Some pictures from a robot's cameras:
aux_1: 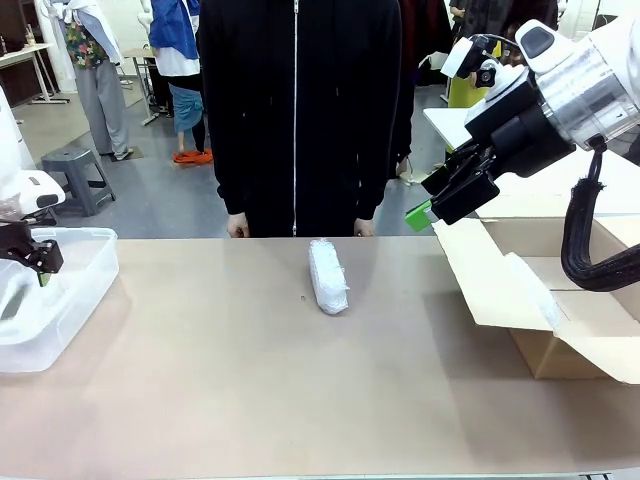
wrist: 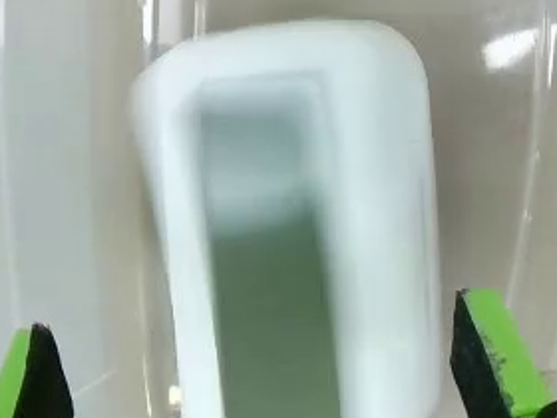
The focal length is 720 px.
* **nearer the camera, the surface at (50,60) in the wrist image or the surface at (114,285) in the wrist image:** The surface at (50,60) in the wrist image.
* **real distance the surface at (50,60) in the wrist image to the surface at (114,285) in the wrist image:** 3.7 inches.
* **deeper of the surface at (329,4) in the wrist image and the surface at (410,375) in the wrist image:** The surface at (329,4) in the wrist image.
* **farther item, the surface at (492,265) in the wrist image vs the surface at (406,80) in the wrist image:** The surface at (492,265) in the wrist image.
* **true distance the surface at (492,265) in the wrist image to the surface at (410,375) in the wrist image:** 2.8 inches.
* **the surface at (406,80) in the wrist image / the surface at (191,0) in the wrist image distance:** 3.8 inches.
